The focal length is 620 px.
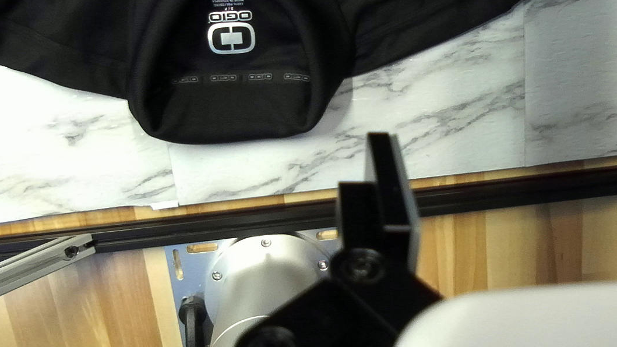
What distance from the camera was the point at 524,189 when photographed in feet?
1.776

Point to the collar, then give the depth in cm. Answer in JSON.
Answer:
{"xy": [232, 117], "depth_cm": 50.1}

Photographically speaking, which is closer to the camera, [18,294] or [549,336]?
[549,336]

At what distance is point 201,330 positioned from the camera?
574mm

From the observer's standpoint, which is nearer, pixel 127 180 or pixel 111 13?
pixel 111 13

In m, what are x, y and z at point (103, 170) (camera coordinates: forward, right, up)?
(0.530, -0.176, 0.003)

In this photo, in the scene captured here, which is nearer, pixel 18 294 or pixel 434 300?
pixel 434 300

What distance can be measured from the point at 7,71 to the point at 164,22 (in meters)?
0.144

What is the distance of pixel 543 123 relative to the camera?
0.525 metres

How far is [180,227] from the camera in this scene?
54.7 cm

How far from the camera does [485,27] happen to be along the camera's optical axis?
495 millimetres

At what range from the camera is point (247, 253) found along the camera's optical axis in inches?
20.65

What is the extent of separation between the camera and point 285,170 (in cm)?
53.5

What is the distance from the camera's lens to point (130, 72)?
1.571ft

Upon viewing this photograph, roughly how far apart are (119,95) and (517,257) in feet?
1.251

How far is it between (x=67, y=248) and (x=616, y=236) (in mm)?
488

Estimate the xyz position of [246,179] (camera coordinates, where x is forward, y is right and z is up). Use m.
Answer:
(0.536, -0.054, -0.004)

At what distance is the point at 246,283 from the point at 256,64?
17.1cm
